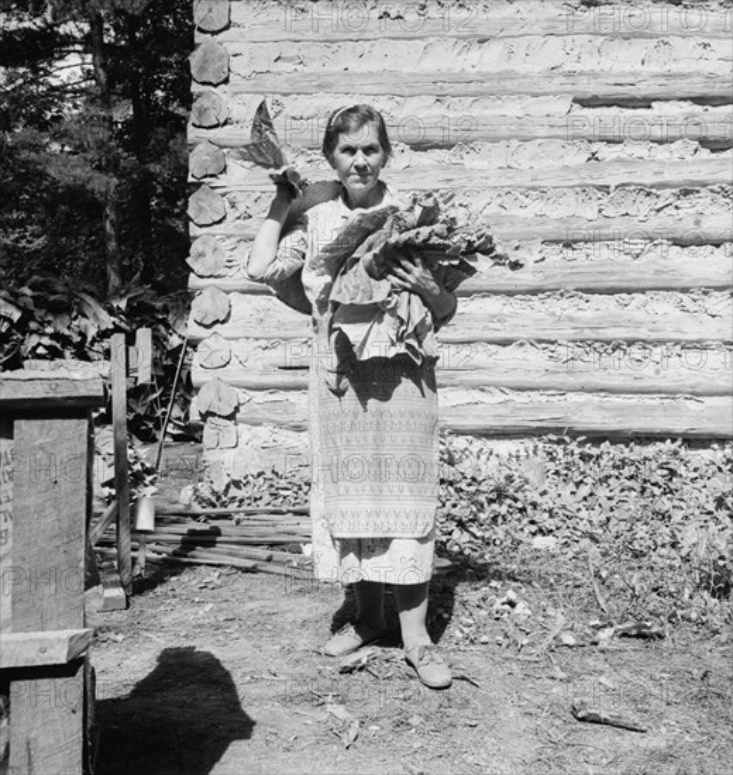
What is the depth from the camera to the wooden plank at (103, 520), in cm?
484.8
